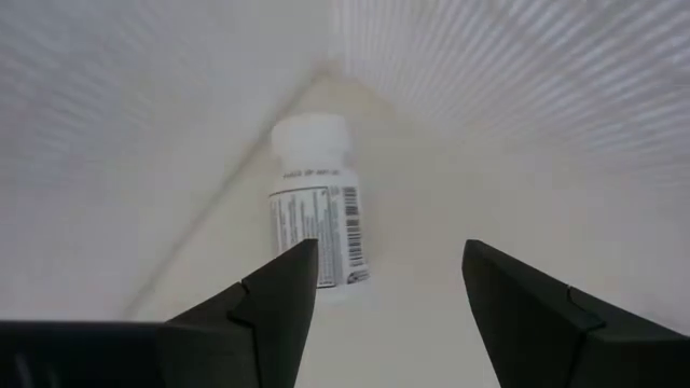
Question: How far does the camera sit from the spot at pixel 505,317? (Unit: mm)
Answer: about 79 millimetres

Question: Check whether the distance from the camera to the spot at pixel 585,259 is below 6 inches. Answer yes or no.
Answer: no

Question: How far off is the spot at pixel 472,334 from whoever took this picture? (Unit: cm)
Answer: about 22.3 centimetres

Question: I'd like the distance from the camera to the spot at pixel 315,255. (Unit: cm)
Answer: about 10.3 centimetres

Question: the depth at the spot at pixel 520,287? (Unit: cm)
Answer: about 7.3 centimetres

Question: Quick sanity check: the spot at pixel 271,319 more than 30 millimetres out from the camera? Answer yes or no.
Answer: yes

